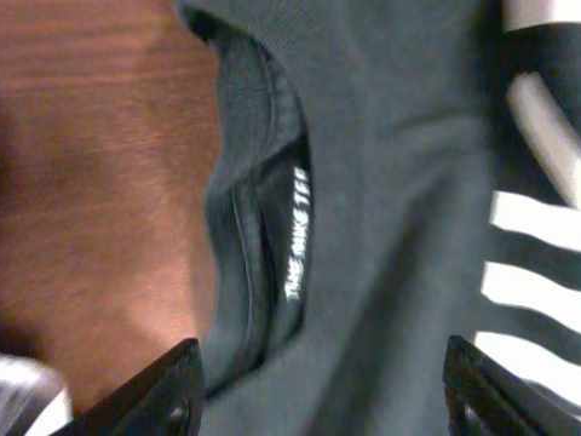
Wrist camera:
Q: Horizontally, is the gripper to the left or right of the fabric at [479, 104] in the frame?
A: left
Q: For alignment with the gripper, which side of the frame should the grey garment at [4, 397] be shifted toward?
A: right
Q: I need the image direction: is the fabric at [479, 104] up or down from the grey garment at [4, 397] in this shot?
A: up
